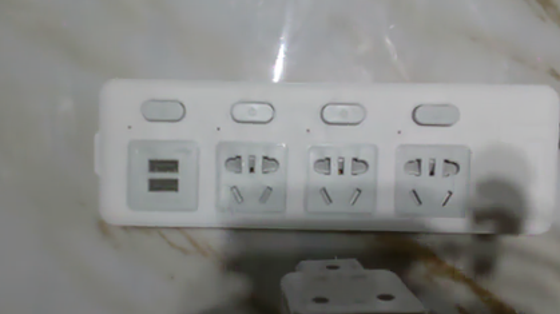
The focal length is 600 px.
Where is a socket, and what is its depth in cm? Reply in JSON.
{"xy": [342, 163], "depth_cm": 27.9}
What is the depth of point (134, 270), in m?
0.317
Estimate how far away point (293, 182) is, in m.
0.279
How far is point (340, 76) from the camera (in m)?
0.307
